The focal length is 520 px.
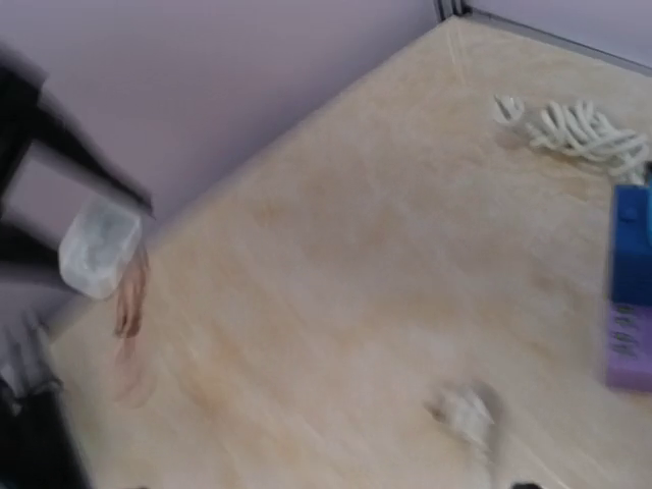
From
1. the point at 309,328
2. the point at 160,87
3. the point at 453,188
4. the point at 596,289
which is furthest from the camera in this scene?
the point at 160,87

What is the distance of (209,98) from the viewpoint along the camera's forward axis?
60.6cm

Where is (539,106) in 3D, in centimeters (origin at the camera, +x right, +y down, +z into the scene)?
(24.0, -15.2, 53.6)

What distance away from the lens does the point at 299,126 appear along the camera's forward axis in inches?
27.59

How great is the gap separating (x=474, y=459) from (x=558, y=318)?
0.128m

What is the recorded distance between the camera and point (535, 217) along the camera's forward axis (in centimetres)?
44.9

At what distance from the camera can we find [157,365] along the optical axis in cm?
49.9

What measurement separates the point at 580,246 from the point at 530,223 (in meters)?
0.050

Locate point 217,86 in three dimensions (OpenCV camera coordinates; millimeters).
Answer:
(-124, -191, 604)

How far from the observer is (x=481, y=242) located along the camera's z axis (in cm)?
45.3

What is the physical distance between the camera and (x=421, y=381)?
1.290 feet

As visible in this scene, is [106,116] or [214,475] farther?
[106,116]

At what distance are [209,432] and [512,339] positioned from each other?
265 mm

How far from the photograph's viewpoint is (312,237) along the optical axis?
0.531 metres

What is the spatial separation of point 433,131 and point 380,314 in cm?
23.6

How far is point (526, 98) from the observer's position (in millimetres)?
551

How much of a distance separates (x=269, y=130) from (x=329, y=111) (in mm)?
83

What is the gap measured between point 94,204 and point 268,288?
0.296 meters

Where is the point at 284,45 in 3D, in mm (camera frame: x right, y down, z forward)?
(-45, -252, 630)

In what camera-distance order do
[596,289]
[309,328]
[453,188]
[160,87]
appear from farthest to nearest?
[160,87], [453,188], [309,328], [596,289]

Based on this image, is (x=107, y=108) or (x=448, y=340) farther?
(x=107, y=108)

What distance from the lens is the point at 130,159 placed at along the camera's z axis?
0.585 m

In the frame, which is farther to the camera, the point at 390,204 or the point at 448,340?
the point at 390,204
